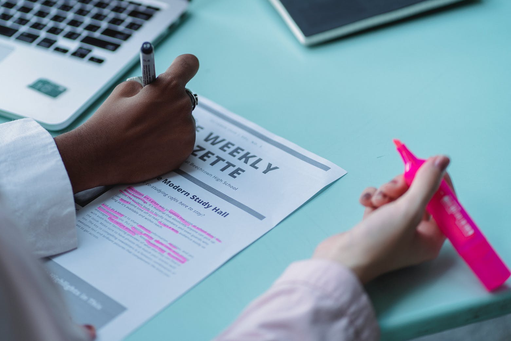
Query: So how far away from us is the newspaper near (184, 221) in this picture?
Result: 0.703m
